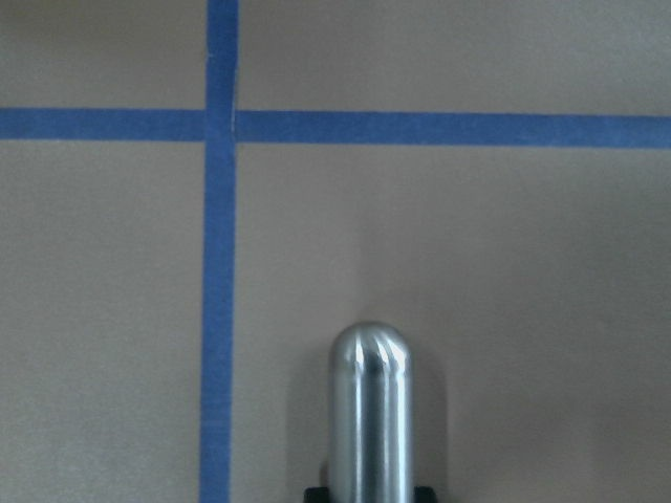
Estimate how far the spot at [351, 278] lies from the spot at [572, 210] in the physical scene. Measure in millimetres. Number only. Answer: 71
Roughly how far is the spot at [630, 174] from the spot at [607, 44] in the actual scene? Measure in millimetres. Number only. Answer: 40
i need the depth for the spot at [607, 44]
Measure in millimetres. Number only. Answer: 148
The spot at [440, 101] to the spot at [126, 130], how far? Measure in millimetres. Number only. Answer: 98
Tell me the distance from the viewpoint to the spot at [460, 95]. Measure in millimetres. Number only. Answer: 149
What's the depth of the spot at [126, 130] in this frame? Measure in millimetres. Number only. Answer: 152
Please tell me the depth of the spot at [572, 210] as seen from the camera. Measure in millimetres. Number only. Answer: 150
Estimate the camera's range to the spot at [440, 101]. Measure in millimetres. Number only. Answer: 150
